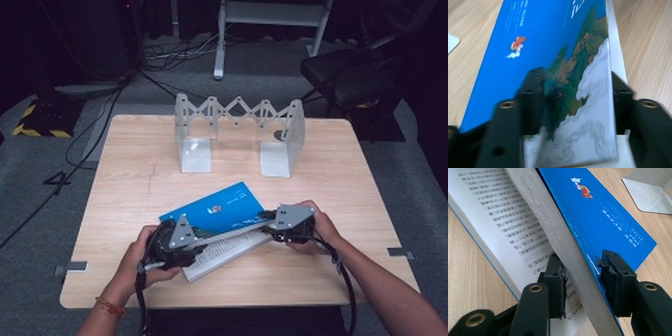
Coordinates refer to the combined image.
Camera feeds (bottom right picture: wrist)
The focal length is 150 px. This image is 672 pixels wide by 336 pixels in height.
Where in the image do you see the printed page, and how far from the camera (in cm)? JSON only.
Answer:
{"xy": [502, 220], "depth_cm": 14.4}

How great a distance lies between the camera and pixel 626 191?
0.917 feet

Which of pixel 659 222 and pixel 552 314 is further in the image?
pixel 659 222

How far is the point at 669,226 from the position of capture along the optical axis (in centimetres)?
27.7

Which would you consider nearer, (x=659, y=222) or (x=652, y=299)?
(x=652, y=299)

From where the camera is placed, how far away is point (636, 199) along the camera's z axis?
27.7cm

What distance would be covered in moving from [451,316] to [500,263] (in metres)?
0.05

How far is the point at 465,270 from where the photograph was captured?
126mm

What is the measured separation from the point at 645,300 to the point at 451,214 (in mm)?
167

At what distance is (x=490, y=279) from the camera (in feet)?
0.42

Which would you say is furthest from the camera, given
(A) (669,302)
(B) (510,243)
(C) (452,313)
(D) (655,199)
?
(D) (655,199)

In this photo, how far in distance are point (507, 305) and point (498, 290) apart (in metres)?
0.01

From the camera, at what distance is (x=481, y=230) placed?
0.438ft

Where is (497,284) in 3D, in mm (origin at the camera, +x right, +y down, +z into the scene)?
(-51, 27, 129)

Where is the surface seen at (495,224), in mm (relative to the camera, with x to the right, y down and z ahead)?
(-57, -25, 139)

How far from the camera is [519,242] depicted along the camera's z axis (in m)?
0.12

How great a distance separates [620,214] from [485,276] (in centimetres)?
16.2

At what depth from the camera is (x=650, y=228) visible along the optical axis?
0.819 ft
